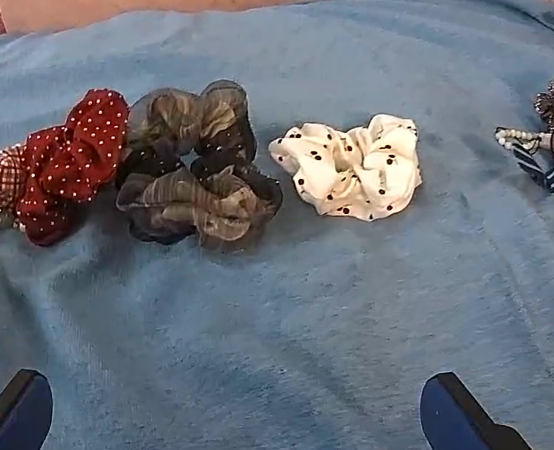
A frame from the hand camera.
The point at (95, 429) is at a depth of 17.2 cm.
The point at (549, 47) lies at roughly 45.7 cm from the camera.
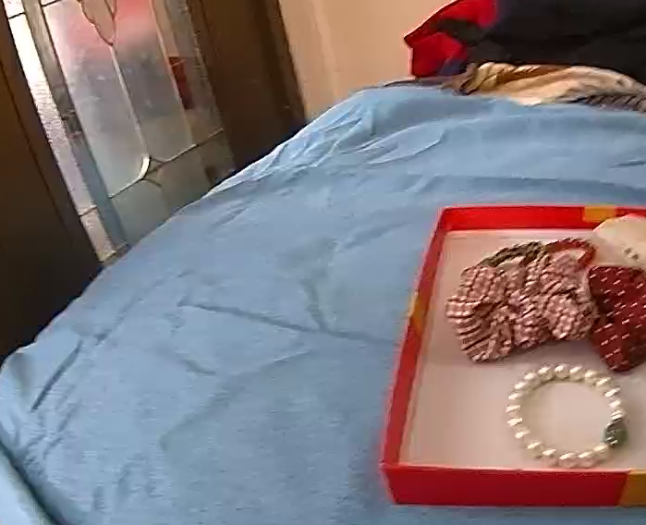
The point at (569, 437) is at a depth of 25.4 cm.
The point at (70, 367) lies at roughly 44.7 cm from the camera.
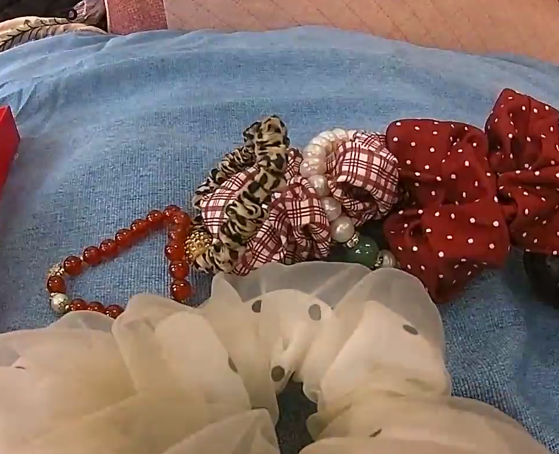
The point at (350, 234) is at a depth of 12.5 cm.
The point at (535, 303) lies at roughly 12.5 cm from the camera.
